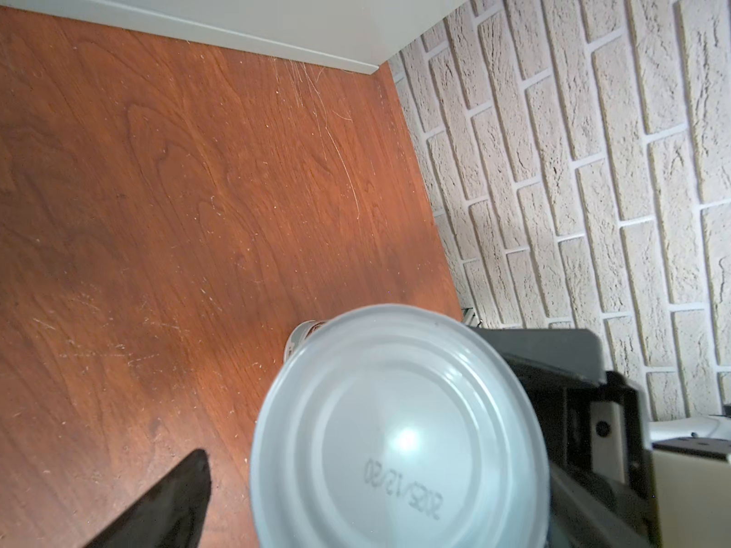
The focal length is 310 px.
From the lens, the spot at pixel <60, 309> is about 0.176 metres away.
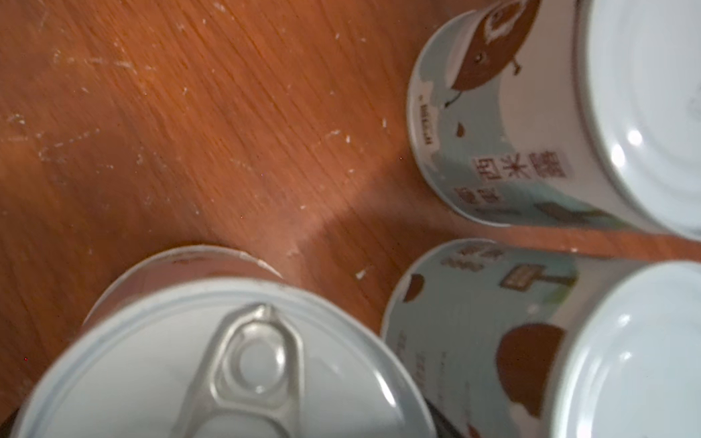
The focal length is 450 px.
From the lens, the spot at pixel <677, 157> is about 0.130 metres away.
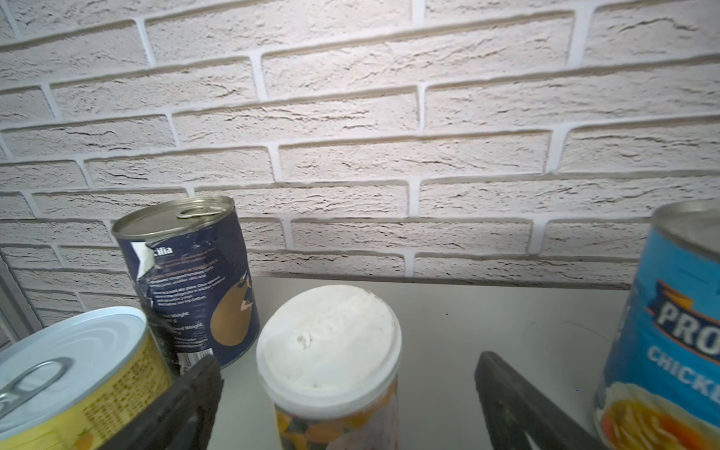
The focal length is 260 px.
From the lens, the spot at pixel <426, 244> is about 0.340 metres away.
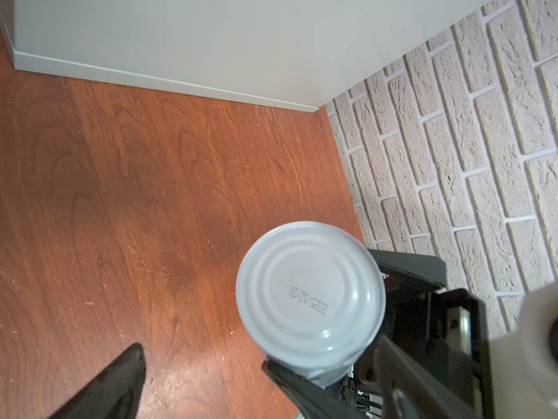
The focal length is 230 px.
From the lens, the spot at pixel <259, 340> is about 0.109 metres away.
